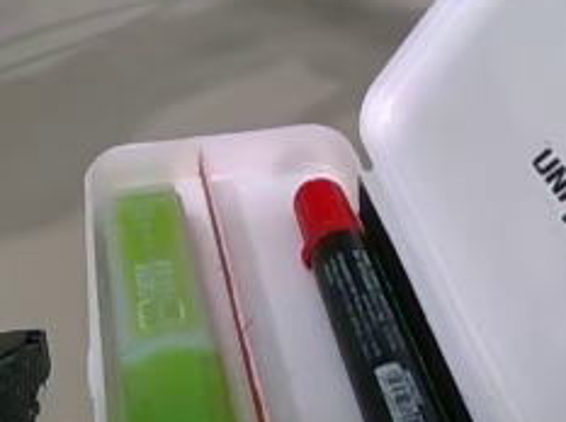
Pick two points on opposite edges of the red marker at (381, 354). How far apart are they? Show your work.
Real size ≈ 1.7 cm
Edges: (347, 369), (410, 342)
Size in pixels = √((410 − 347)² + (369 − 342)²) = 69 px
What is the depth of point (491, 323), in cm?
25.2
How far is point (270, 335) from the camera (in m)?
0.268
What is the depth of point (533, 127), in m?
0.265
